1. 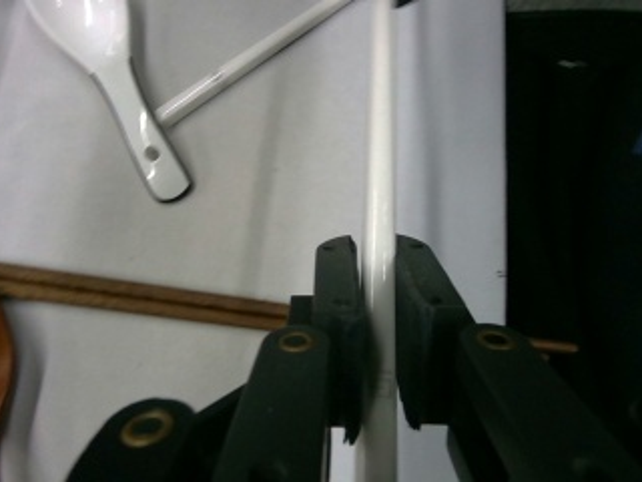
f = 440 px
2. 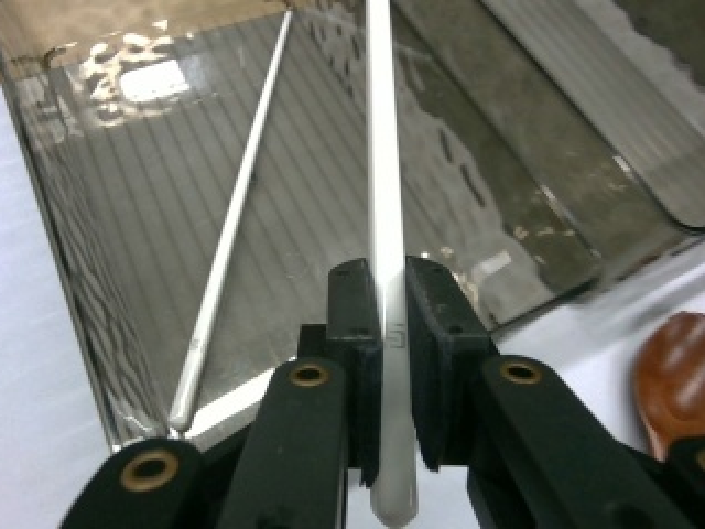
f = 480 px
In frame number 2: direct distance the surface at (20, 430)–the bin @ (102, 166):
126 mm.
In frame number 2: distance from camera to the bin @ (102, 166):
235 mm.
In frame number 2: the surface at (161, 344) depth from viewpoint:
200 mm.
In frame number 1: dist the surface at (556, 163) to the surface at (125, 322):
223 mm.
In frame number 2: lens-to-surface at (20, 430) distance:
183 mm.
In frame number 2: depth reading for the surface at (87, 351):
123 mm.
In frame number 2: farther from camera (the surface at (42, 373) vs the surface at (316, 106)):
The surface at (316, 106).
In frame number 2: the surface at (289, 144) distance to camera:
254 mm.
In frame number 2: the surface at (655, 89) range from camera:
305 mm.
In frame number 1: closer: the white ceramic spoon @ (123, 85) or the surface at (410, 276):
The surface at (410, 276).
